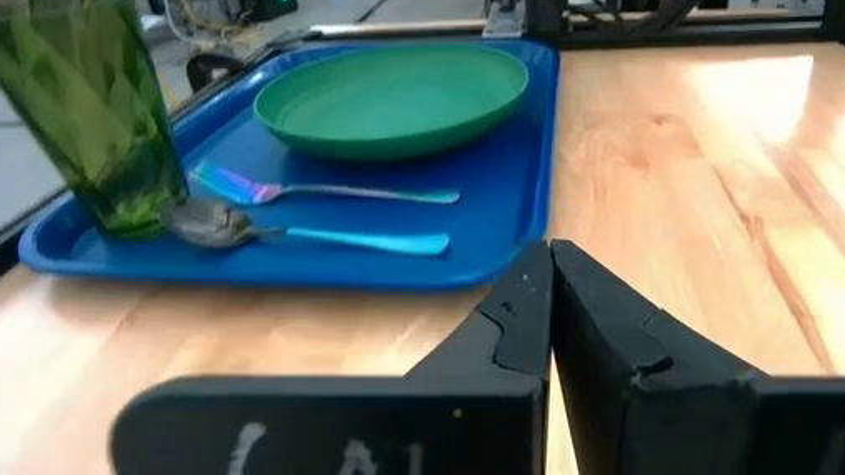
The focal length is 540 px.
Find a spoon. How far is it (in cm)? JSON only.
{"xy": [204, 222], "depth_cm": 36.4}
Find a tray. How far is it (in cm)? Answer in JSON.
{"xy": [497, 169], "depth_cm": 44.4}
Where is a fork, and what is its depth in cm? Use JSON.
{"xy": [249, 192], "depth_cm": 42.5}
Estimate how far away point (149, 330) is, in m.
0.303
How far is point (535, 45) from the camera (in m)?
0.665
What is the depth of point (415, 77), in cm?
60.3
